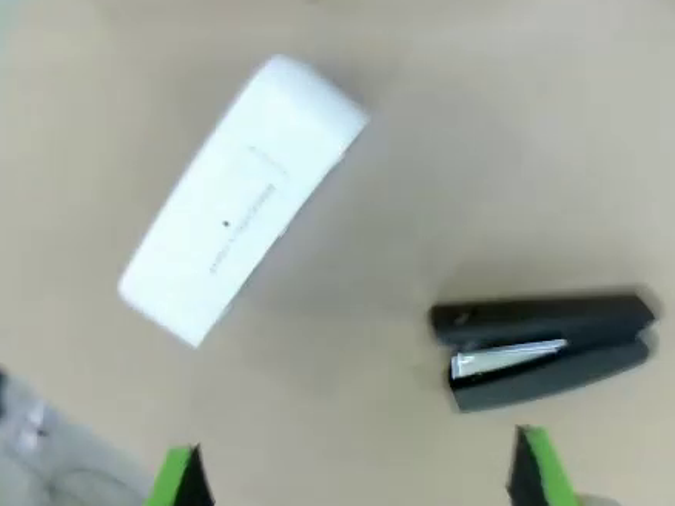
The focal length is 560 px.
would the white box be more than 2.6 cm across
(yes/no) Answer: yes
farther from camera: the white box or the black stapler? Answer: the black stapler
